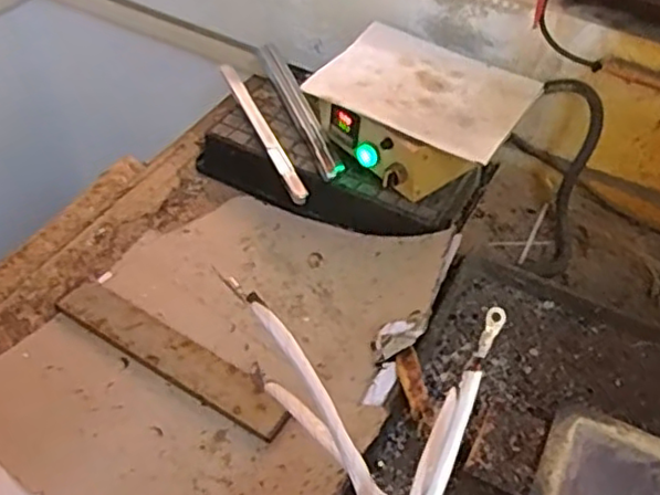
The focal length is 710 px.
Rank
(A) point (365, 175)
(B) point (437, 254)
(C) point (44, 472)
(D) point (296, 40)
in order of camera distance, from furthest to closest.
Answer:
(D) point (296, 40) → (A) point (365, 175) → (B) point (437, 254) → (C) point (44, 472)

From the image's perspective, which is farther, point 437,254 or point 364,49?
point 364,49

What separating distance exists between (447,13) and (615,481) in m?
0.651

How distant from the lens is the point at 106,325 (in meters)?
0.816

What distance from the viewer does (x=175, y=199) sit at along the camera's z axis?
98.6cm

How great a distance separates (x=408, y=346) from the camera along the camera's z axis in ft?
2.466

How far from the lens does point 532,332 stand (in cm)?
82.1

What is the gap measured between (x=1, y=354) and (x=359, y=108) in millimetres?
497

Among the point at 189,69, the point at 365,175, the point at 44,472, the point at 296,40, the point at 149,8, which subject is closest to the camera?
the point at 44,472

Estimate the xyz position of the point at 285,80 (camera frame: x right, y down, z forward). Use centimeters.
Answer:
(-6.5, -24.8, 105.6)

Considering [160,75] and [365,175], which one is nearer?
[365,175]

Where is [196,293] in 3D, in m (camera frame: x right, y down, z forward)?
(-0.163, 0.056, 0.874)

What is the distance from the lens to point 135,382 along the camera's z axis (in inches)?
30.59

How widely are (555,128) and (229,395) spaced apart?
1.952ft

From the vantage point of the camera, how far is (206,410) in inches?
29.75

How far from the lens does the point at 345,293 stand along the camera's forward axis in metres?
0.868

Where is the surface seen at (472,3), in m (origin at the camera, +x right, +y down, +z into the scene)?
(0.193, -0.330, 0.957)

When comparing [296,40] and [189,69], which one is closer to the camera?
[296,40]

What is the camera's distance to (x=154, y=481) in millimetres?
704

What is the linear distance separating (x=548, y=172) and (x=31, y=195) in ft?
3.743

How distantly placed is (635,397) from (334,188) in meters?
0.438

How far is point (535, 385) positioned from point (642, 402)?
0.116 m

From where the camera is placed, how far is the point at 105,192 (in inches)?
37.92
